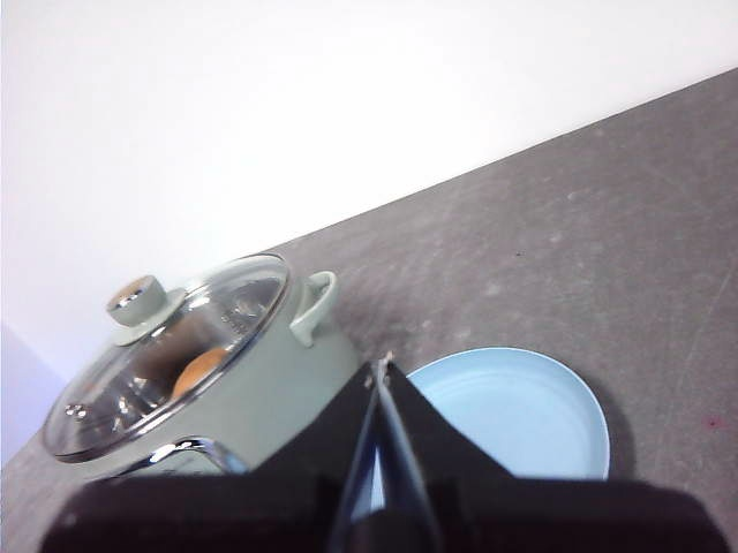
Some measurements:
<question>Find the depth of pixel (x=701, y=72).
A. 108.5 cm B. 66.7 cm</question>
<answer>B. 66.7 cm</answer>
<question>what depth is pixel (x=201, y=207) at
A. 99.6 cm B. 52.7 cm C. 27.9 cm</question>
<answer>A. 99.6 cm</answer>
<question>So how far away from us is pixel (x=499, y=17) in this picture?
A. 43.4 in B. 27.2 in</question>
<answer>B. 27.2 in</answer>
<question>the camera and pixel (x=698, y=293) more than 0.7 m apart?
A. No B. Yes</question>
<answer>A. No</answer>
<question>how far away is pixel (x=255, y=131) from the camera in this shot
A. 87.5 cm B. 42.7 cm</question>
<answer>A. 87.5 cm</answer>
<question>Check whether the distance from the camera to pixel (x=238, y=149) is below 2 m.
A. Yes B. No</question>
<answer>A. Yes</answer>
